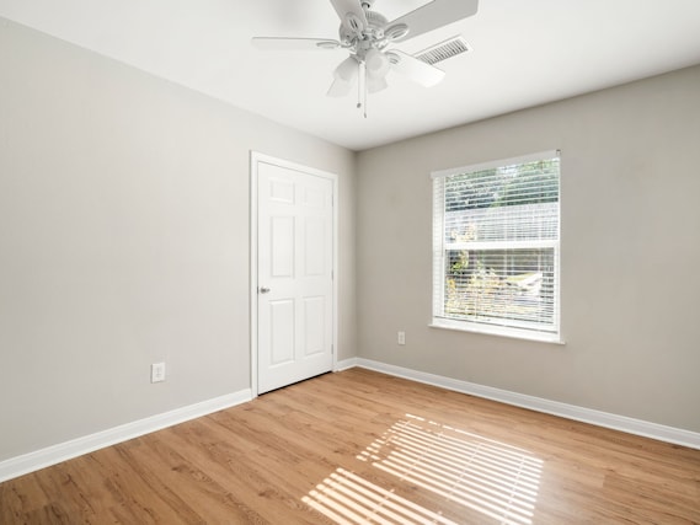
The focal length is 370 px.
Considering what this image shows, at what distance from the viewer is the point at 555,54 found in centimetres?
223

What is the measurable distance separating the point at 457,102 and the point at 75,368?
3241 millimetres

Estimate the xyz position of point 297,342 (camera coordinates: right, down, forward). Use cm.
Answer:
(-51, 78, 365)

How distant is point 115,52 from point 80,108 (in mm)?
420

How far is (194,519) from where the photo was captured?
69.3 inches

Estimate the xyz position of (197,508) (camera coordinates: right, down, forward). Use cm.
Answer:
(-74, 120, 184)

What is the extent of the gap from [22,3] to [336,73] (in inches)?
63.7

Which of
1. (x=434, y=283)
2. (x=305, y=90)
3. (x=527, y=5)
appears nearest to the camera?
(x=527, y=5)

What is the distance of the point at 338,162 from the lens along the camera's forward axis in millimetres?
4092

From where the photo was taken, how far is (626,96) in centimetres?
252

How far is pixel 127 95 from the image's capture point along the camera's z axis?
2547 millimetres

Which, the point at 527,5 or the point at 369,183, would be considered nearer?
the point at 527,5

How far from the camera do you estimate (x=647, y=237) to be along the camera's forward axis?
2.43 metres

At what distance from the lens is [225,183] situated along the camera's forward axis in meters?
3.09

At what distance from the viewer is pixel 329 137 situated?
3826 mm

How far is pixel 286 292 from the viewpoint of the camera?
3.56 m

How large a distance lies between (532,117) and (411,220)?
1.40 m

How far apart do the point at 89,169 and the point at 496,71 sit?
271 cm

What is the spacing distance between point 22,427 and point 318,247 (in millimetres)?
2513

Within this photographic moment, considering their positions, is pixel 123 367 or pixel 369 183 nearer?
pixel 123 367

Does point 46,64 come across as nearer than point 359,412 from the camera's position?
Yes

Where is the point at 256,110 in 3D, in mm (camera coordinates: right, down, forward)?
(-792, -1305, 3205)

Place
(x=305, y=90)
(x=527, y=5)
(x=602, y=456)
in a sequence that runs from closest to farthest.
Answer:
(x=527, y=5), (x=602, y=456), (x=305, y=90)
